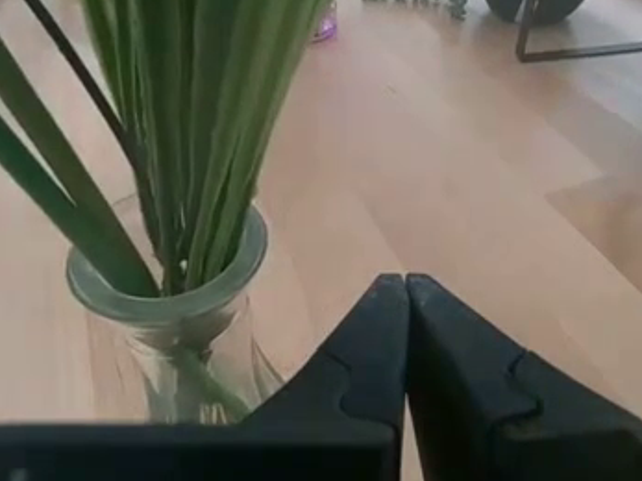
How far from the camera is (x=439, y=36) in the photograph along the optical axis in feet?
1.52

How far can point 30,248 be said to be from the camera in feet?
0.97

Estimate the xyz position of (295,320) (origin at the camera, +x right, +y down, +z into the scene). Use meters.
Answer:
(-0.011, 0.034, 0.259)

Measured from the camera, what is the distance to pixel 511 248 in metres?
0.29

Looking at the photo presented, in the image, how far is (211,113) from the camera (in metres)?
0.09

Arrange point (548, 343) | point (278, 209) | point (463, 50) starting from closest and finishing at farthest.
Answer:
point (548, 343), point (278, 209), point (463, 50)

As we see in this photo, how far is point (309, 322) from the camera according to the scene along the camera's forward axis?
0.846 feet

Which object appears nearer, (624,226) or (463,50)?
(624,226)

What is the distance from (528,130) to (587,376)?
0.18 metres

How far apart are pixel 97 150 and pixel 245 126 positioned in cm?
29.3

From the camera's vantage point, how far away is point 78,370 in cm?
24.3

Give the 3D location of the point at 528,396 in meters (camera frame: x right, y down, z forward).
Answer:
(0.022, 0.017, 0.064)

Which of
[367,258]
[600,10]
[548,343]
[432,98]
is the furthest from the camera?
[600,10]

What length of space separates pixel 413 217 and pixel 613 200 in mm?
109

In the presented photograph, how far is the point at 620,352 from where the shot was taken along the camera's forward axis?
242mm

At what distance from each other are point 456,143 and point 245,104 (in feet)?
0.94

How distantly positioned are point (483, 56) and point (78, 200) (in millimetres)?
397

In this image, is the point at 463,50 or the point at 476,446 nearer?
the point at 476,446

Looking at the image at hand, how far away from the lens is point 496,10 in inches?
18.92

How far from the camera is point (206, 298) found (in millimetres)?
105

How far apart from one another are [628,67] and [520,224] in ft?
0.69

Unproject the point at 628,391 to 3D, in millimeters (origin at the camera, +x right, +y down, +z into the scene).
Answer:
(118, 58, 228)

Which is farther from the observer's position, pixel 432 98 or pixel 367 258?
pixel 432 98
